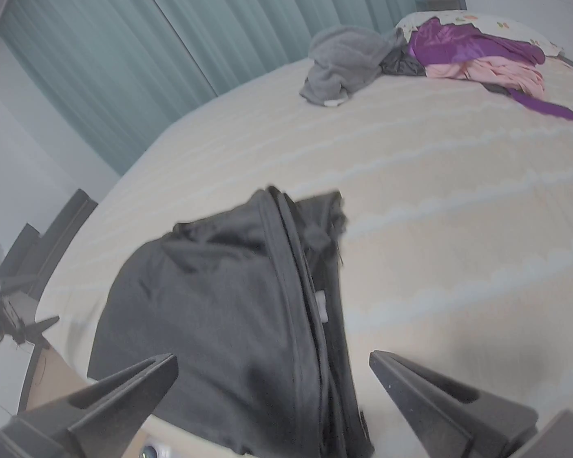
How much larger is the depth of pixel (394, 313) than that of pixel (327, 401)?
1.1 inches

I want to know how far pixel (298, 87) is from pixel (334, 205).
20.2 inches

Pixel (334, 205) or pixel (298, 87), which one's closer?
pixel (334, 205)

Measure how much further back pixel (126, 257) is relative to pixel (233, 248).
5.1 inches

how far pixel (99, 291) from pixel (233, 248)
12.6 inches

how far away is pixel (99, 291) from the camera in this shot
11.2 inches

